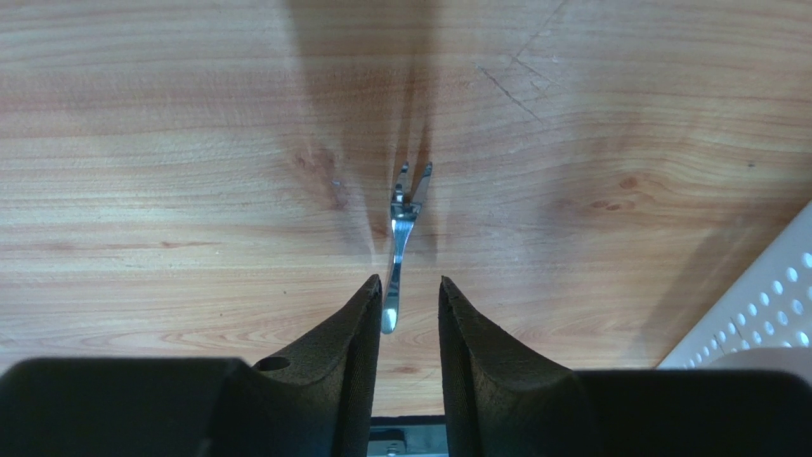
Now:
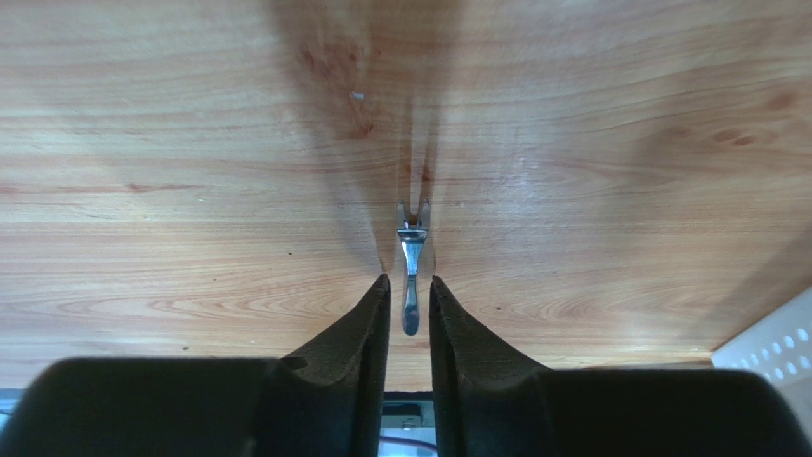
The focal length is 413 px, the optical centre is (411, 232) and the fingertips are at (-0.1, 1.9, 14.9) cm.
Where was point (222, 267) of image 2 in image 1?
[228, 304]
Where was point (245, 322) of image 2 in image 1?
[243, 351]
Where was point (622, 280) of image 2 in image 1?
[557, 309]
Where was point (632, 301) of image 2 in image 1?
[570, 326]
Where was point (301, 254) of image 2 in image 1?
[293, 293]
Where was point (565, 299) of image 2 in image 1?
[514, 326]
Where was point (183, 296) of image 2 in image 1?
[192, 329]
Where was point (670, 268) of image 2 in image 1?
[593, 298]
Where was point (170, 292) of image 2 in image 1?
[182, 326]
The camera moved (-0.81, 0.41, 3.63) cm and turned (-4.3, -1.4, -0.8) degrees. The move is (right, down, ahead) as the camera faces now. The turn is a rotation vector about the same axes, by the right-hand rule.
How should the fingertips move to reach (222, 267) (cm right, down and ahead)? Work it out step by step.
Same point in image 1: (228, 304)
Lens distortion: small
Corrected for the turn = (228, 304) rotated by (4.3, 1.4, 0.8) degrees = (241, 269)
Disparity in x = 241 - 222 = 19 px
Pixels from centre = 241 - 411 = -170 px
Depth = (focal length · move right - pixels from centre · move ahead) / disparity = (413 · (-0.81) - (-170) · 3.63) / 19 = (-334.53 - (-617.1)) / 19 = 282.57 / 19 = 14.9 cm
Right of the camera = (x - centre x) · depth / focal length = (222 - 411) · 14.9 / 413 = -6.8 cm
Down from the camera = (y - centre y) · depth / focal length = (267 - 232) · 14.9 / 413 = 1.3 cm
From the fingertips = (right, down, depth) - fingertips = (-6.8, 1.3, 14.9) - (-0.1, 1.9, 14.9) = (-6.7, -0.6, 0.0) cm
Between the fingers? no
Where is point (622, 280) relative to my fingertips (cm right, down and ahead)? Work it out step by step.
Same point in image 1: (557, 309)
Lens distortion: small
Corrected for the turn = (557, 309) rotated by (4.3, 1.4, 0.8) degrees = (566, 280)
Disparity in x = 566 - 622 = -56 px
Pixels from centre = 566 - 411 = 155 px
Depth = (focal length · move right - pixels from centre · move ahead) / disparity = (413 · (-0.81) - 155 · 3.63) / (-56) = (-334.53 - 562.65) / (-56) = -897.18 / (-56) = 16.0 cm
Right of the camera = (x - centre x) · depth / focal length = (622 - 411) · 16.0 / 413 = 8.2 cm
Down from the camera = (y - centre y) · depth / focal length = (280 - 232) · 16.0 / 413 = 1.9 cm
From the fingertips = (right, down, depth) - fingertips = (8.2, 1.9, 16.0) - (-0.1, 1.9, 14.9) = (8.3, 0.0, 1.1) cm
Between the fingers? no
